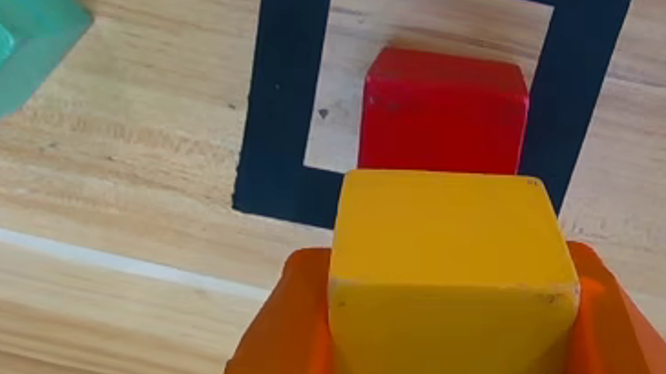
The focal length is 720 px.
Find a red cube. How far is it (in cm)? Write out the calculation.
Position in the image: (440, 112)
Endpoints: (364, 106), (526, 120)
Apparent span = √((526 - 364)² + (120 - 106)²) = 163 px
True span ≈ 3.9 cm
Distance from the camera = focal length × true span / apparent span = 720 × 3.9 / 163 = 17.2 cm
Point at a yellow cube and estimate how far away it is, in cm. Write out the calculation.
Position in the image: (453, 276)
Endpoints: (328, 303), (574, 312)
Apparent span = √((574 - 328)² + (312 - 303)²) = 246 px
True span ≈ 3.9 cm
Distance from the camera = focal length × true span / apparent span = 720 × 3.9 / 246 = 11.4 cm
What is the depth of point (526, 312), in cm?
11.4
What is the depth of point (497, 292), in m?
0.112
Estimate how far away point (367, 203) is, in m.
0.131
